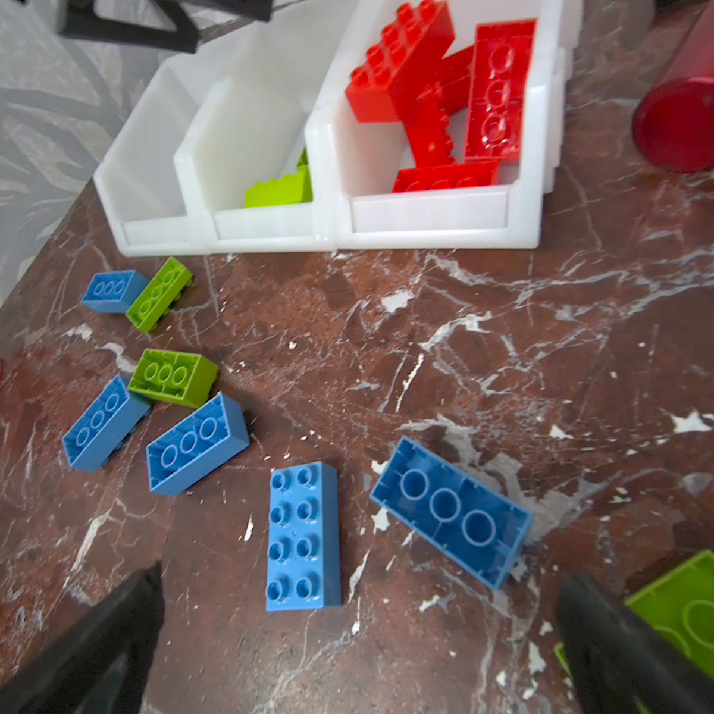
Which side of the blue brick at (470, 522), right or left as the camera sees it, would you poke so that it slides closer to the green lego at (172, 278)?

right

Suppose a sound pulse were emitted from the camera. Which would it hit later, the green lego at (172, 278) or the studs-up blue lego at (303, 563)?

the green lego

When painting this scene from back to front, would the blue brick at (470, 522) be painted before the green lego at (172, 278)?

no

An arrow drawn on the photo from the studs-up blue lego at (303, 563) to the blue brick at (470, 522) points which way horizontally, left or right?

right

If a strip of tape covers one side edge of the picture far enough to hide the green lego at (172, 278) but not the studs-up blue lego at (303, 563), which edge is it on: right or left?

left

